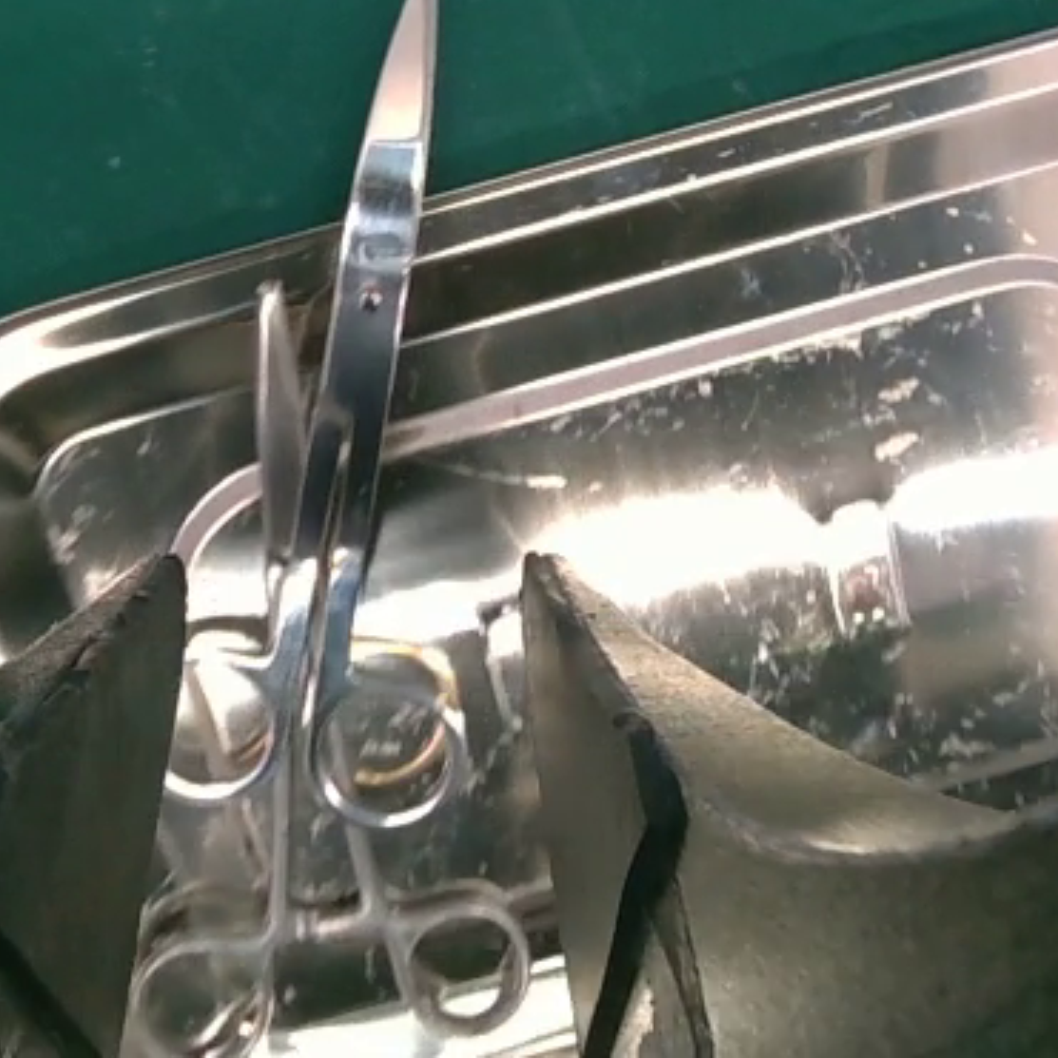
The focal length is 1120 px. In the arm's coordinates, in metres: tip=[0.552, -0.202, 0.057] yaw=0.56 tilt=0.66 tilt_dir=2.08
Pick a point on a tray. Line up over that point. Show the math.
Tray: pixel (896, 380)
Spot straight below the gripper: (355, 500)
Offset right in the image ≈ 0.090 m
Offset up in the image ≈ 0.019 m
Image right, in the arm's axes = (cos(yaw), sin(yaw)) = (cos(0.56), sin(0.56)) = (0.847, 0.531)
Image up, in the arm's axes = (-sin(yaw), cos(yaw)) = (-0.531, 0.847)
Move = offset right · image right + offset up · image up = 0.090 · (0.847, 0.531) + 0.019 · (-0.531, 0.847) = (0.066, 0.064) m
New position = tip + move = (0.552, -0.202) + (0.066, 0.064) = (0.618, -0.138) m
Distance to move = √(0.066² + 0.064²) = 0.092 m
Lined up to begin with (within 0.02 m)? 0.092 ≥ 0.02, so no
